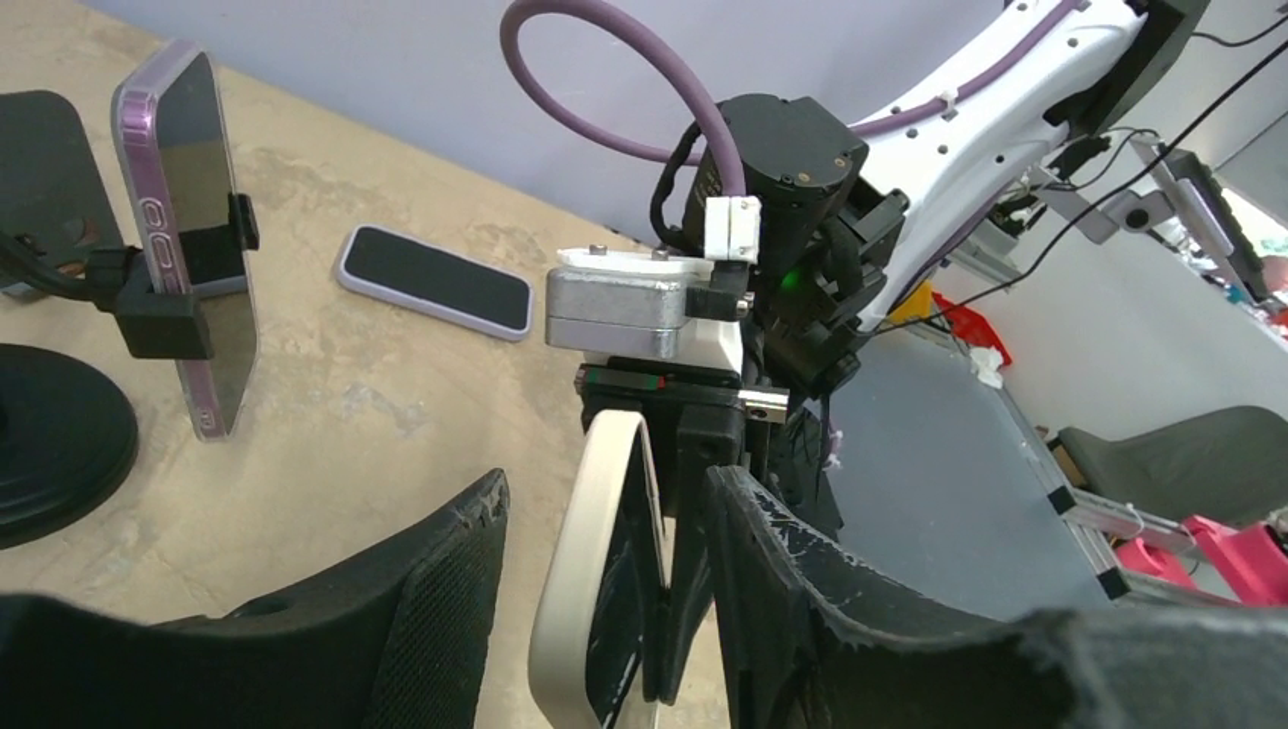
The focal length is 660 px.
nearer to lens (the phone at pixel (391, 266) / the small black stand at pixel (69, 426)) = small black stand
